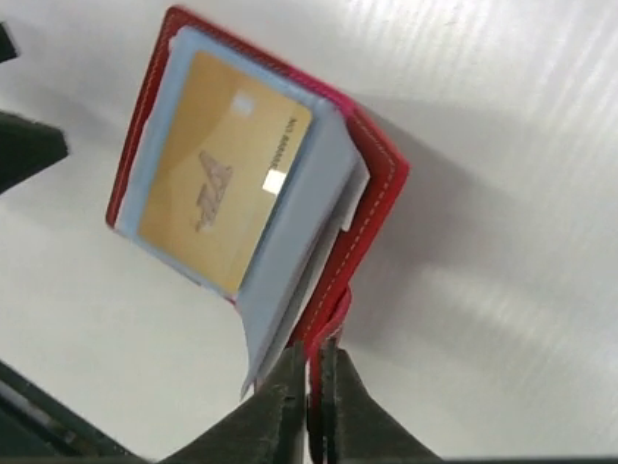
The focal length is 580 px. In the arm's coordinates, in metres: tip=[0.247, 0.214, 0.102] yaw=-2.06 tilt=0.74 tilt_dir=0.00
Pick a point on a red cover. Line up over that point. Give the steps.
Red cover: at (322, 319)
Spot straight below the gripper: (411, 286)
Gap right in the image ≈ -0.021 m
Gap up in the image ≈ -0.005 m
Image right, in the arm's axes = (cos(yaw), sin(yaw)) = (cos(-2.06), sin(-2.06)) = (-0.470, -0.883)
Image up, in the arm's axes = (-sin(yaw), cos(yaw)) = (0.883, -0.470)
Move = gap right × image right + gap up × image up = -0.021 × (-0.470, -0.883) + (-0.005) × (0.883, -0.470) = (0.005, 0.021) m
Goal = tip + move = (0.247, 0.214) + (0.005, 0.021) = (0.252, 0.235) m
Distance to move = √(0.005² + 0.021²) = 0.022 m
Lined up before the move (within 0.02 m)? 0.022 ≥ 0.02, so no
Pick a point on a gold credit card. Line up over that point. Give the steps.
Gold credit card: at (237, 134)
Spot straight below the gripper: (411, 286)
Gap right in the image ≈ -0.063 m
Gap up in the image ≈ 0.059 m
Image right, in the arm's axes = (cos(yaw), sin(yaw)) = (cos(-2.06), sin(-2.06)) = (-0.470, -0.883)
Image up, in the arm's axes = (-sin(yaw), cos(yaw)) = (0.883, -0.470)
Move = gap right × image right + gap up × image up = -0.063 × (-0.470, -0.883) + 0.059 × (0.883, -0.470) = (0.082, 0.028) m
Goal = tip + move = (0.247, 0.214) + (0.082, 0.028) = (0.329, 0.242) m
Distance to move = √(0.082² + 0.028²) = 0.087 m
Lined up before the move (within 0.02 m)? 0.087 ≥ 0.02, so no
